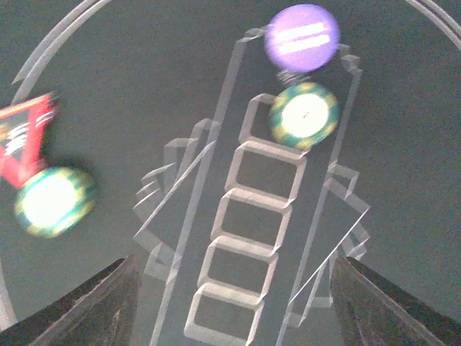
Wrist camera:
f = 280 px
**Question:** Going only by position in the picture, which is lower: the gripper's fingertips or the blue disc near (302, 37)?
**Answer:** The gripper's fingertips.

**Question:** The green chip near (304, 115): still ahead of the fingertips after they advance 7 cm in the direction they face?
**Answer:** Yes.

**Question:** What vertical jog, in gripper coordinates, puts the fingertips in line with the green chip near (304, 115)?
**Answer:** Up: 2.5 cm.

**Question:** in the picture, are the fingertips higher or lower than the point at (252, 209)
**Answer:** Lower.

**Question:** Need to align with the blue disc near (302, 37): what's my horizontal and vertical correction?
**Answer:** Right: 4.7 cm / up: 7.2 cm.

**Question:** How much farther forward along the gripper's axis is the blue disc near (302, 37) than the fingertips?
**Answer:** 14.5 cm.

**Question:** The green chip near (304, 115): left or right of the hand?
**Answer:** Right.

